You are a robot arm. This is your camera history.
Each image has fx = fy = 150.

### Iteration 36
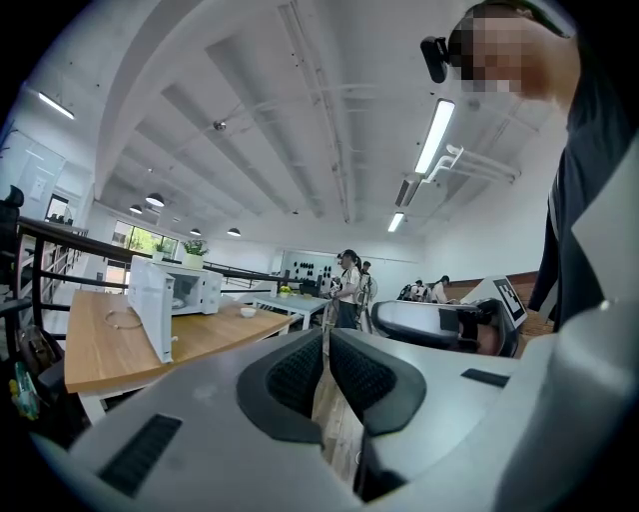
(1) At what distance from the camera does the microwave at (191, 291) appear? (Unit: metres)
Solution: About 0.69 m.
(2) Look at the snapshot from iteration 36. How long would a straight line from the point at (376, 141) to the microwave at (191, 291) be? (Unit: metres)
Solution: I'd say 3.07 m.

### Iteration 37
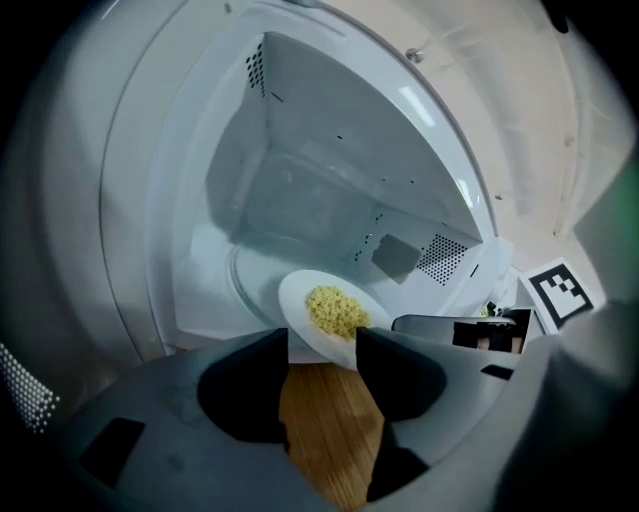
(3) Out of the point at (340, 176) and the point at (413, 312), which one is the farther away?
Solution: The point at (340, 176) is the more distant one.
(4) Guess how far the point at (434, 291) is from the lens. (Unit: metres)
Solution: That's 0.19 m.
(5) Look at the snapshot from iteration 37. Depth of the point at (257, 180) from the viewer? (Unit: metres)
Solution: Looks like 0.26 m.

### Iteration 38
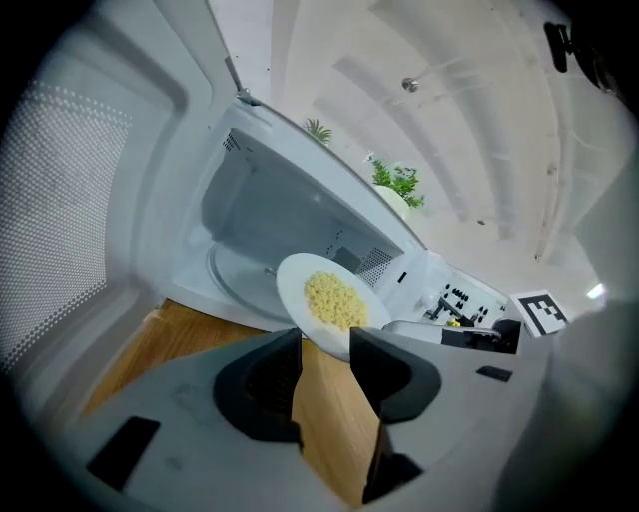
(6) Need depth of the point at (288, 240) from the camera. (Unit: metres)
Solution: 0.43 m, roughly.
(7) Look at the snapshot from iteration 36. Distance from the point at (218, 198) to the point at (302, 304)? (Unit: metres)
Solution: It comes to 5.33 m.
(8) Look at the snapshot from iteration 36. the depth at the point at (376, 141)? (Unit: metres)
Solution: It's about 2.13 m away.
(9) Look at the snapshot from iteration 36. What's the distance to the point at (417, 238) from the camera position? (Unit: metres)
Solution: That's 4.97 m.
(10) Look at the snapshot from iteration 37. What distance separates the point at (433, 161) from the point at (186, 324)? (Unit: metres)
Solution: Roughly 0.22 m in a straight line.
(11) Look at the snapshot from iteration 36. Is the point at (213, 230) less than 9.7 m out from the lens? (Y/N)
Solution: Y
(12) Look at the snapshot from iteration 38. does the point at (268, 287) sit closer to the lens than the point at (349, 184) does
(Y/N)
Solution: N
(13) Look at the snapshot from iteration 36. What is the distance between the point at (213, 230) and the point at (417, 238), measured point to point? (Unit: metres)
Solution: Estimated: 8.65 m.
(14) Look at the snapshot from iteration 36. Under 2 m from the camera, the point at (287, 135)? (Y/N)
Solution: N
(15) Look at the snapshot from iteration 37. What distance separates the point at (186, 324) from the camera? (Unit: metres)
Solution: Roughly 0.09 m.
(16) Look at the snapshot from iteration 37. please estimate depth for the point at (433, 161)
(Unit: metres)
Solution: Estimated at 0.09 m.
